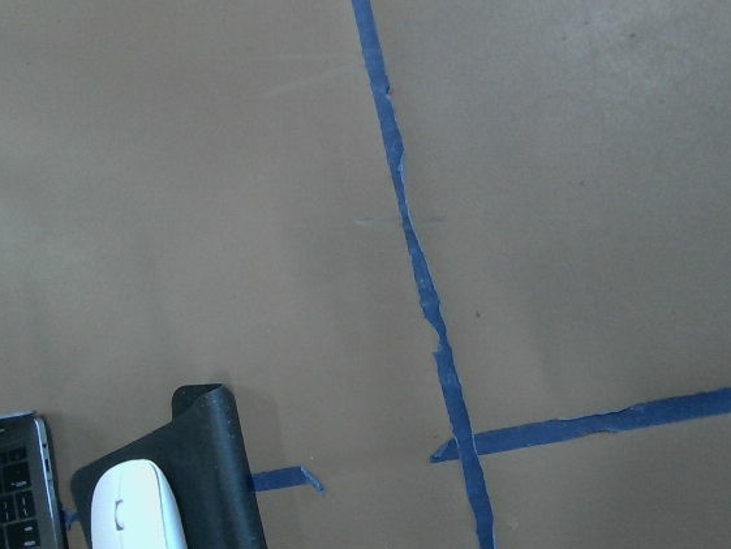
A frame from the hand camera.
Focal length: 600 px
more remote of the spot at pixel (504,507) and the spot at pixel (314,39) = The spot at pixel (314,39).
estimated depth of the spot at pixel (584,485) = 257 millimetres.
the spot at pixel (243,149) camera range = 346 millimetres.
